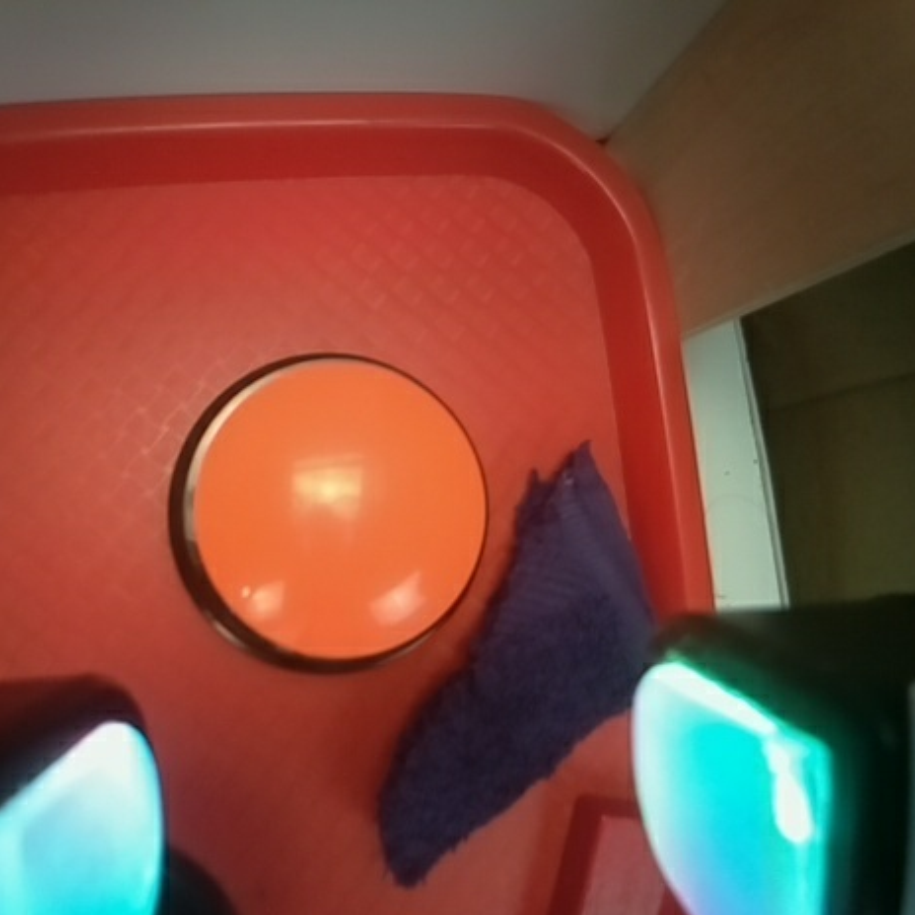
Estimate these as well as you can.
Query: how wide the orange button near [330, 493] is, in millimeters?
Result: Roughly 78 millimeters
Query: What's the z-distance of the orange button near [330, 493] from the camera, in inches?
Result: Roughly 6.2 inches
